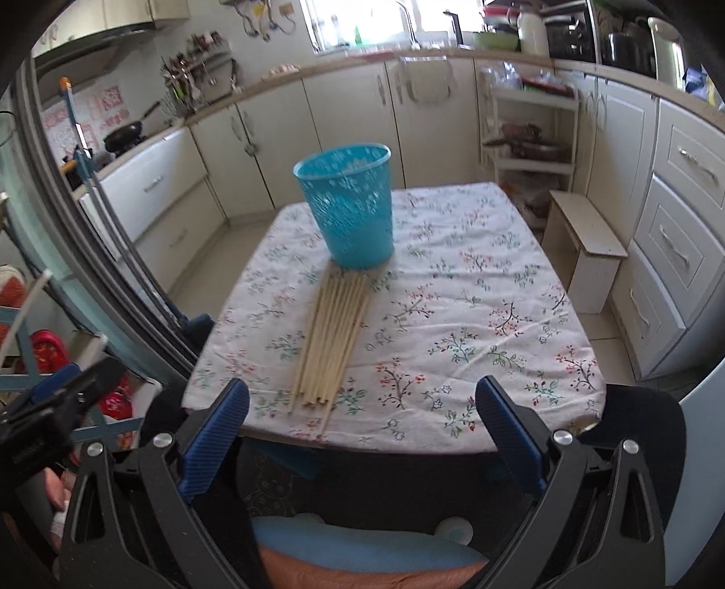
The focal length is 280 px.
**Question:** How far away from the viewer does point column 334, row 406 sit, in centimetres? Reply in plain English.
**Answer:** The range from the camera to point column 334, row 406 is 26.8 centimetres.

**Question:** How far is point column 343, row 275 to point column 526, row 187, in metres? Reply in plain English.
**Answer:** Between point column 343, row 275 and point column 526, row 187, the distance is 0.995 metres.

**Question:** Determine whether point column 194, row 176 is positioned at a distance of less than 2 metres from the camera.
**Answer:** Yes.

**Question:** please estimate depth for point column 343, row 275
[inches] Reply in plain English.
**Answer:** The z-distance from the camera to point column 343, row 275 is 16.3 inches.

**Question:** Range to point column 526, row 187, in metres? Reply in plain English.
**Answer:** In camera coordinates, point column 526, row 187 has a depth of 0.946 metres.

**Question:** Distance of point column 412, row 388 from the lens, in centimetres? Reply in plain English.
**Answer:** Measured from the camera, point column 412, row 388 is 26.5 centimetres away.

